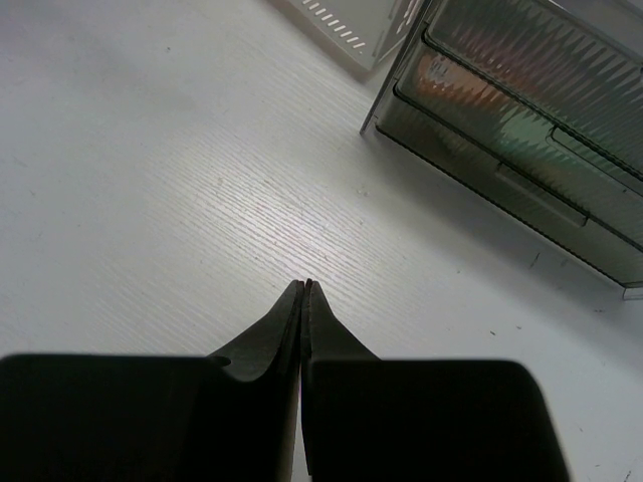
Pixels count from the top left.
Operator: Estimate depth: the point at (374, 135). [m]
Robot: 0.308 m.
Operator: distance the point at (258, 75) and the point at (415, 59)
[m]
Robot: 0.137 m.
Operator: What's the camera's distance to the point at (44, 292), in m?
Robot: 0.258 m.
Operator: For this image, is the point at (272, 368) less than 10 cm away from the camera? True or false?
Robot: True.
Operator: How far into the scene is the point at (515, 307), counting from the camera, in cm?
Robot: 29.7 cm.
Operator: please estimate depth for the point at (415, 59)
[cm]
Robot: 21.8 cm.
